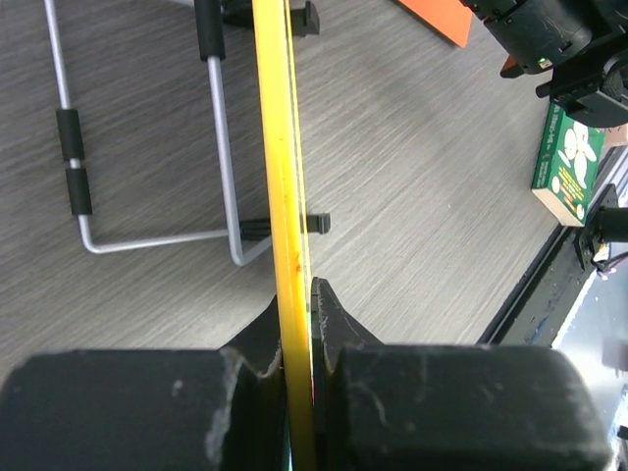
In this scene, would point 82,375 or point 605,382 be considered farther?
point 605,382

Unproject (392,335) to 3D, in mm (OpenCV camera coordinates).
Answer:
(77, 97, 382)

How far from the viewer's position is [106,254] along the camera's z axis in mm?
226

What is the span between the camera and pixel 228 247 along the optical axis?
273mm

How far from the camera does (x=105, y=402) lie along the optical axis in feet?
0.11

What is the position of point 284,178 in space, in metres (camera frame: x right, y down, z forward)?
(-0.006, -0.011, 0.072)

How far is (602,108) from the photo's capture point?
267 mm

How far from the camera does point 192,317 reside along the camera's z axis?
0.26m

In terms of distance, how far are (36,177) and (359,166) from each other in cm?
23.9

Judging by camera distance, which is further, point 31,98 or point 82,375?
point 31,98

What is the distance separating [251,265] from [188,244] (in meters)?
0.05

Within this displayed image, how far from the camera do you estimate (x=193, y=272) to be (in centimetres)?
25.9

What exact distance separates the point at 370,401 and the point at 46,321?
0.23 m

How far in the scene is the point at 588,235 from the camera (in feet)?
2.17

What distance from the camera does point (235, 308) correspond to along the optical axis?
27.8 cm

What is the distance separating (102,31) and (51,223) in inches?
4.47

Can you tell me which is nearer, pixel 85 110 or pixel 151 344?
pixel 85 110

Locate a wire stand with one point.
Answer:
(226,147)
